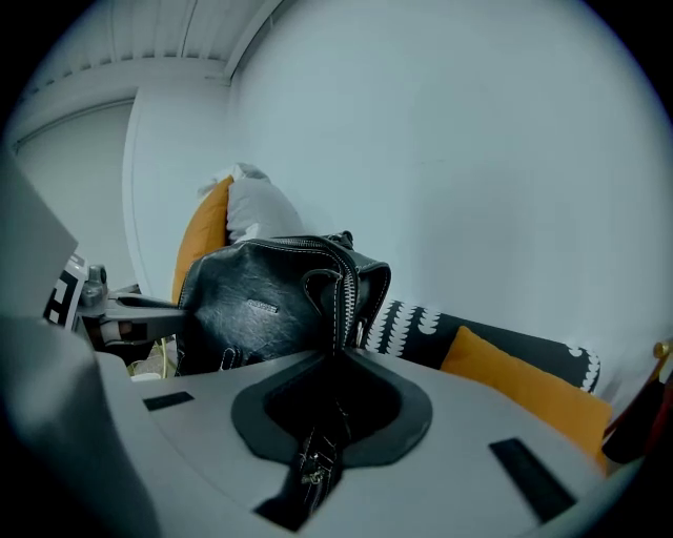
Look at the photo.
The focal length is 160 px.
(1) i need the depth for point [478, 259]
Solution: approximately 27.7 centimeters
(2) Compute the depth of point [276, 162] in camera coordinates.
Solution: approximately 63.4 centimeters
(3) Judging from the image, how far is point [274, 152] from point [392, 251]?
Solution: approximately 70.4 centimeters
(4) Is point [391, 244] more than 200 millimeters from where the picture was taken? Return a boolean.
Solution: true
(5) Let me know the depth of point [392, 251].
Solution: approximately 40.8 centimeters
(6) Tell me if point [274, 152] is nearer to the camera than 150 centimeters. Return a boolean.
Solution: true
